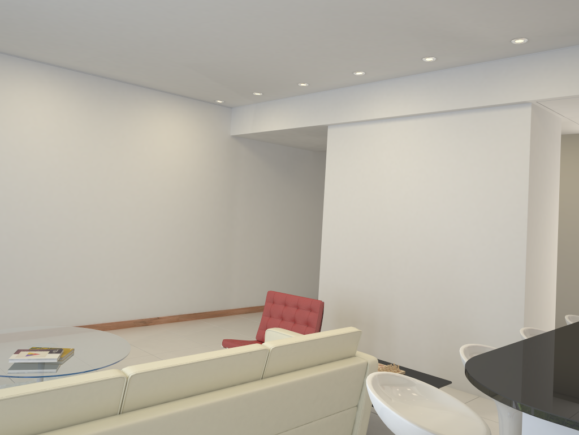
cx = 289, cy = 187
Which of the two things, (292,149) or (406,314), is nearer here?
(406,314)

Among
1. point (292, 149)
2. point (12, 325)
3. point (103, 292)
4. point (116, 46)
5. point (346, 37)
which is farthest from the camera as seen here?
point (292, 149)

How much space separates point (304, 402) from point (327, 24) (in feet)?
9.53

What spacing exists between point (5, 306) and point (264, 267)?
3.81m

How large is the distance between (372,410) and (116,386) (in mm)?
2817

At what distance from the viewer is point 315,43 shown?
4.62 metres

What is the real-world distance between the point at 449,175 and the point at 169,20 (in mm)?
3091

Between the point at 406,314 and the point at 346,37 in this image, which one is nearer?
the point at 346,37

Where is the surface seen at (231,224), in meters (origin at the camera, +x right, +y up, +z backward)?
(-0.90, -0.57, -7.74)

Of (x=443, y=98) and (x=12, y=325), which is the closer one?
(x=443, y=98)

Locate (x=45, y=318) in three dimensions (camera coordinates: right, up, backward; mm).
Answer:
(-2851, -1525, -5850)

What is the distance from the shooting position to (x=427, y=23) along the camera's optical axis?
4006 millimetres

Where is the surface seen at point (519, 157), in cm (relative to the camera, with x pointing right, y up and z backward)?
(213, 28, -464)

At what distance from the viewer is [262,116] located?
7198 millimetres

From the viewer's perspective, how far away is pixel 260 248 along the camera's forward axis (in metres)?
8.16

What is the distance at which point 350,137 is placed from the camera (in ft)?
20.0

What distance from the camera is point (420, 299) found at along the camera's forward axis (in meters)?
5.25

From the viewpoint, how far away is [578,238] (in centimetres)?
732

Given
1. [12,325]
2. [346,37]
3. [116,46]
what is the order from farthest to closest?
[12,325], [116,46], [346,37]

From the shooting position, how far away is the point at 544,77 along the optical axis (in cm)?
446

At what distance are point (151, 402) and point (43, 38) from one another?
411 centimetres

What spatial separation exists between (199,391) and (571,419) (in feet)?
5.59

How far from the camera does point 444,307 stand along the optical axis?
506 cm
